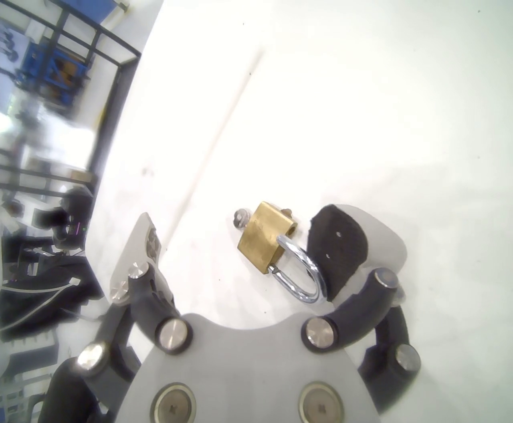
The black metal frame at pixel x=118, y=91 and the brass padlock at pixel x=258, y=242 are 53.4 inches apart.
